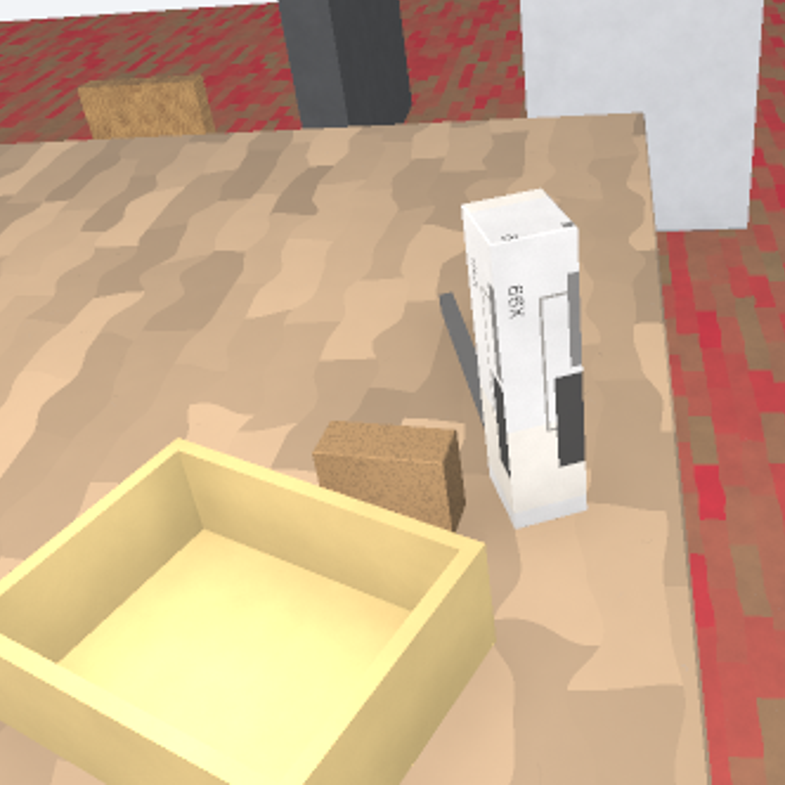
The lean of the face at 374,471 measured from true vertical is 0°.
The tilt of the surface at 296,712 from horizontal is 0°.
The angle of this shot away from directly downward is 55°.
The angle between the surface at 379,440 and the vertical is 90°.
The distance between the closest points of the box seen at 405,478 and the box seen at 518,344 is 0.019 m.
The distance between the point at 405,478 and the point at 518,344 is 0.096 m.
